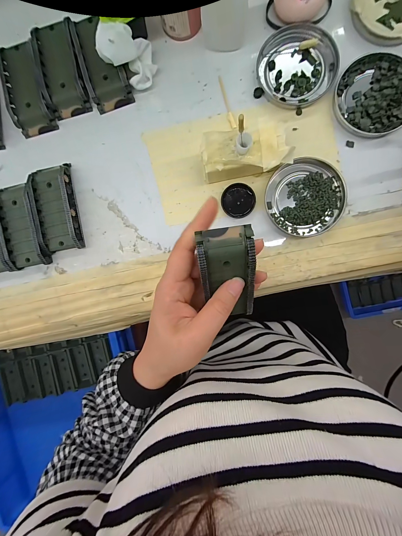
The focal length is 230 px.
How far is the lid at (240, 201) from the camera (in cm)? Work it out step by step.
Edges: (238, 183), (238, 218)
Real span ≈ 3.9 cm
Span in pixels = 218 − 183 = 35 px
Depth = focal length × real span / span in pixels = 230 × 3.9 / 35 = 25.6 cm
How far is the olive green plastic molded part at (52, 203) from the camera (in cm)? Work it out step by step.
Edges: (48, 167), (63, 250)
Real span ≈ 9.4 cm
Span in pixels = √((63 − 48)² + (250 − 167)²) = 84 px
Depth = focal length × real span / span in pixels = 230 × 9.4 / 84 = 25.7 cm
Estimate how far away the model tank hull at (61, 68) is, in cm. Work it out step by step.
Edges: (49, 25), (72, 117)
Real span ≈ 10.5 cm
Span in pixels = √((72 − 49)² + (117 − 25)²) = 95 px
Depth = focal length × real span / span in pixels = 230 × 10.5 / 95 = 25.4 cm
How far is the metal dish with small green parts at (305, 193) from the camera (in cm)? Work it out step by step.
Edges: (264, 197), (346, 197)
Real span ≈ 8.6 cm
Span in pixels = 346 − 264 = 82 px
Depth = focal length × real span / span in pixels = 230 × 8.6 / 82 = 24.1 cm
